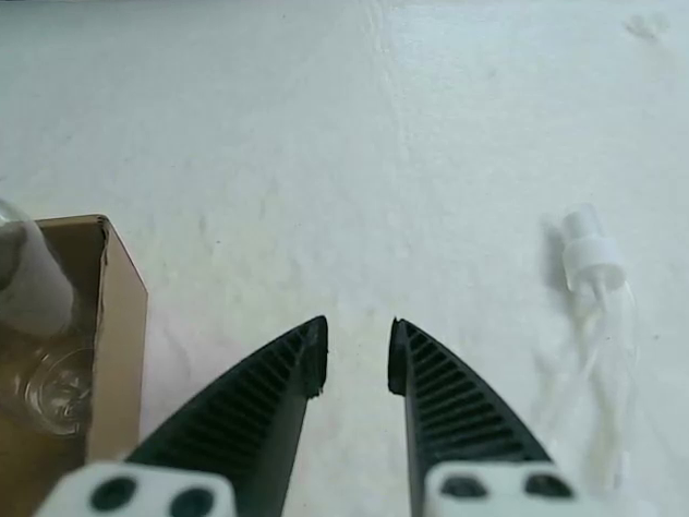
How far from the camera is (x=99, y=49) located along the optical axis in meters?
0.317

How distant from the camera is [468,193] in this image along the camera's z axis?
259 millimetres

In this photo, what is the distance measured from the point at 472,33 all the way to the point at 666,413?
26.8cm

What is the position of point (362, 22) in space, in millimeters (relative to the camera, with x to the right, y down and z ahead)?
(13, -165, 345)

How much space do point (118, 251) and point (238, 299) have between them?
5.8 centimetres

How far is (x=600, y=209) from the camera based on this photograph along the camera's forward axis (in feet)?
0.841

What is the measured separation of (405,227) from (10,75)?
0.843ft

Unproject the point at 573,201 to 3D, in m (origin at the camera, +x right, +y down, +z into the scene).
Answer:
(0.122, -0.030, 0.259)

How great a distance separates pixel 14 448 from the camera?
0.586 feet

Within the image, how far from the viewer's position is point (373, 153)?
0.273 meters

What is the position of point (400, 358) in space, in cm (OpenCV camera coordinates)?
(1.4, 2.4, 12.0)

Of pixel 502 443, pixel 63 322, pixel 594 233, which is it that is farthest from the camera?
pixel 594 233

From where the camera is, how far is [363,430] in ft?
0.619

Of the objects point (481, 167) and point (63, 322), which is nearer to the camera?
point (63, 322)

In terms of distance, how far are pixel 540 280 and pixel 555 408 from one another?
0.199 feet

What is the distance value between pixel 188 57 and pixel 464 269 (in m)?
0.222

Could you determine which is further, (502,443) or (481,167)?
(481,167)

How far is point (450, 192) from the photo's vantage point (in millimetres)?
259

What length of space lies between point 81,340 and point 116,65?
0.191 metres

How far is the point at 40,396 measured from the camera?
0.617 feet

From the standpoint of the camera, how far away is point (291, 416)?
0.105 m

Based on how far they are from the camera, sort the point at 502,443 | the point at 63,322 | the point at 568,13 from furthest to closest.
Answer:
the point at 568,13 → the point at 63,322 → the point at 502,443
